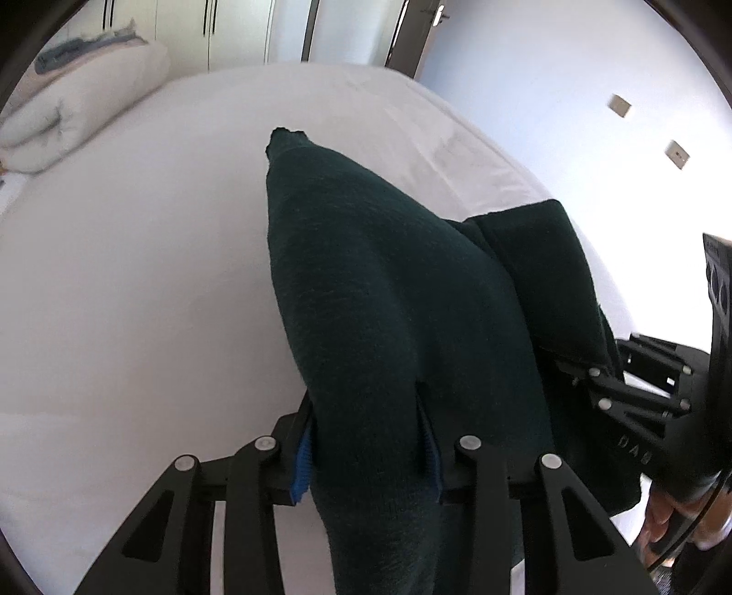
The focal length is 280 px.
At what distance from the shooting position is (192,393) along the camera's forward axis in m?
0.17

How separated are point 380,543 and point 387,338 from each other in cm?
7.4

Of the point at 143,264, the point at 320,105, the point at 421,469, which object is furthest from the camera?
the point at 320,105

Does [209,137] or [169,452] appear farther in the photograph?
[209,137]

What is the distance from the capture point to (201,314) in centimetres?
19.7

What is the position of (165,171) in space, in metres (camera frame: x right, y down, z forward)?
(-0.296, -0.218, 0.297)

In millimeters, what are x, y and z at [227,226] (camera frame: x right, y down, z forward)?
(-140, -92, 250)

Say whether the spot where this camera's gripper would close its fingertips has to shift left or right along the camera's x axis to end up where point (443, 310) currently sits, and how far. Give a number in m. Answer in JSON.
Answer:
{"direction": "right", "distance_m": 0.034}

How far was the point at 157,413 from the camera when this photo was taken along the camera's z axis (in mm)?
152

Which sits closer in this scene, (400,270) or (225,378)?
(400,270)

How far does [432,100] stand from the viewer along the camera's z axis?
58.7cm

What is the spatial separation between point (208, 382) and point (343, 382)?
0.13 m

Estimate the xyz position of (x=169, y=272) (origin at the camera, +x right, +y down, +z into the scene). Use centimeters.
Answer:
(-18.2, -4.3, 21.3)

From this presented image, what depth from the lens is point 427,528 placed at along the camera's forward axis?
0.262 ft

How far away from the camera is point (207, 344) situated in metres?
0.18

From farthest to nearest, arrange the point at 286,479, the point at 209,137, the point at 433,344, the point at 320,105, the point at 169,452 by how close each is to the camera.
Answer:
the point at 320,105 > the point at 209,137 > the point at 169,452 > the point at 433,344 > the point at 286,479

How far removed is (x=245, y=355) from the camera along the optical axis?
18.8cm

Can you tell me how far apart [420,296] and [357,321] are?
1.29 inches

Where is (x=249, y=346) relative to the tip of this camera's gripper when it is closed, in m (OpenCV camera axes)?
(-0.084, -0.014, 0.062)

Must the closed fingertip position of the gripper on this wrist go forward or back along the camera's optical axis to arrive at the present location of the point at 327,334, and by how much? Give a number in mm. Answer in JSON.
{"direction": "back", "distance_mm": 36}

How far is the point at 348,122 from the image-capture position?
417mm

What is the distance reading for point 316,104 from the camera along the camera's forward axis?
1.505 ft

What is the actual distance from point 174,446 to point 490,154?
0.62 meters

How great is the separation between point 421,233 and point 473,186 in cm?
30.9

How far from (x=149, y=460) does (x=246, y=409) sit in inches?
3.62

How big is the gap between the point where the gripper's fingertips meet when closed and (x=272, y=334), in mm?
101
